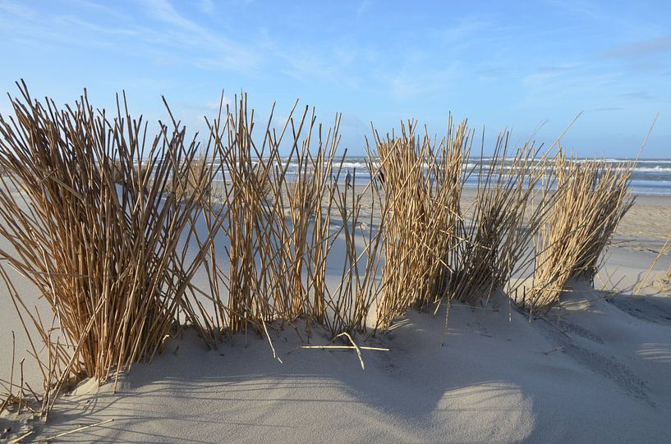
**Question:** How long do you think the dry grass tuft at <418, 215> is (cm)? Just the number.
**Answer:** 105.0

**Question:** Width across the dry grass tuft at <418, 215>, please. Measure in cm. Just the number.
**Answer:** 41.1

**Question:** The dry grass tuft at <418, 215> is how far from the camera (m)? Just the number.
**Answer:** 3.863

